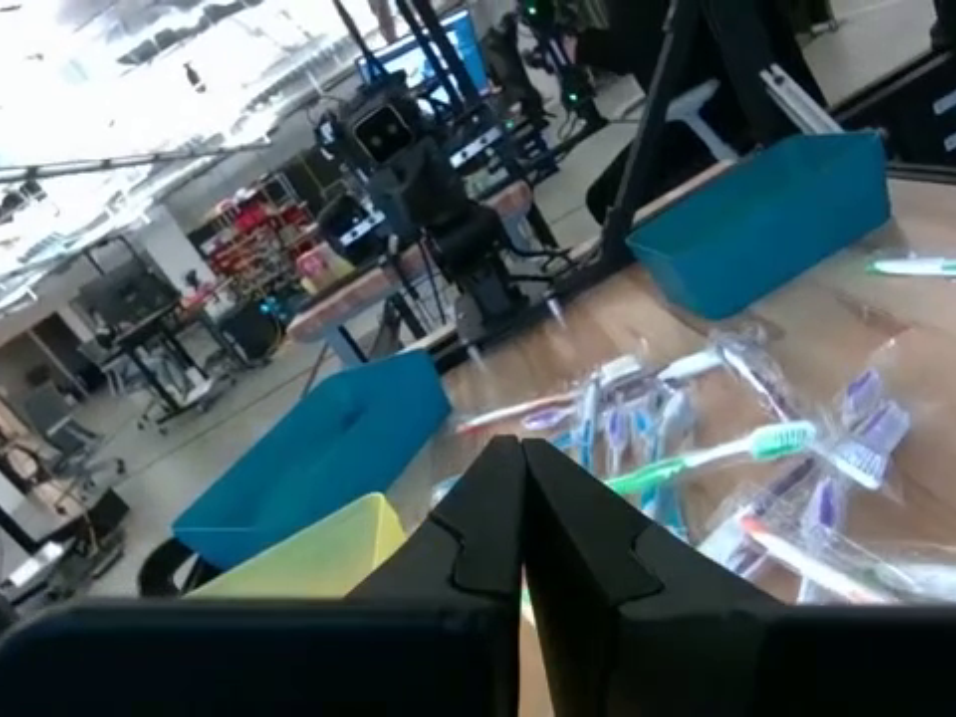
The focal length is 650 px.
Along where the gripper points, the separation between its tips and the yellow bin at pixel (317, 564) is 29 centimeters.
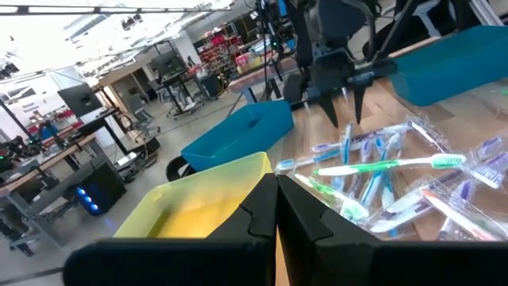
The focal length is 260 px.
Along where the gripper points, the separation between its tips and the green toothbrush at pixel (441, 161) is 19 centimeters.
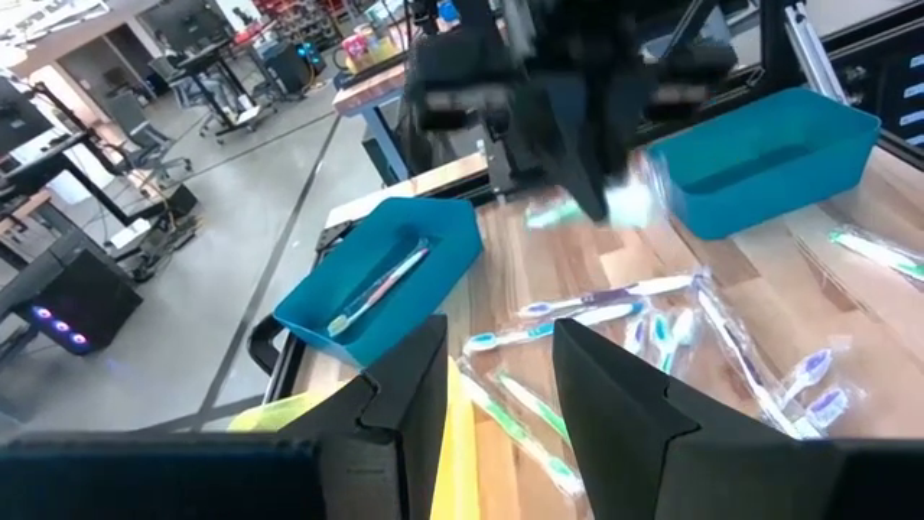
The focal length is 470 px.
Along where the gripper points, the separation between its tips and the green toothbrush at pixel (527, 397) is 29 centimeters.
